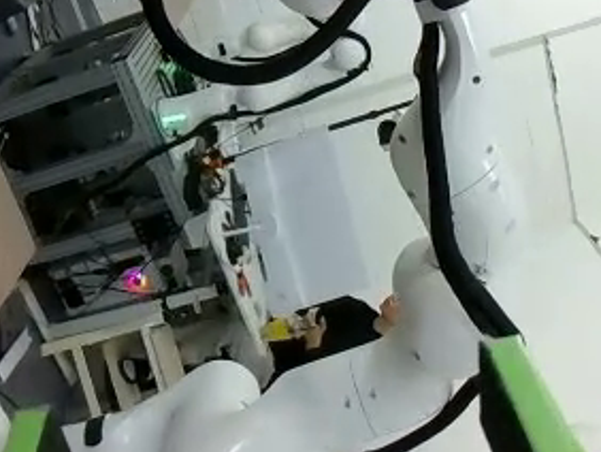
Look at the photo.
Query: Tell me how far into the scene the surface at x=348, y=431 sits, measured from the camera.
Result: Estimated at 32.8 inches.
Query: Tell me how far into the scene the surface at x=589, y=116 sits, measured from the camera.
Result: Estimated at 165.8 inches.
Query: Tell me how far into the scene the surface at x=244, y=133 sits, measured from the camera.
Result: Estimated at 122.7 inches.
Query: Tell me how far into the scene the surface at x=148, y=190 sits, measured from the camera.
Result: Estimated at 111.3 inches.
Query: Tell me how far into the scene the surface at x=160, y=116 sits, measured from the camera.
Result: Estimated at 97.2 inches.
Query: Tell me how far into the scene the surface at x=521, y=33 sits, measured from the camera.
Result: Estimated at 156.7 inches.
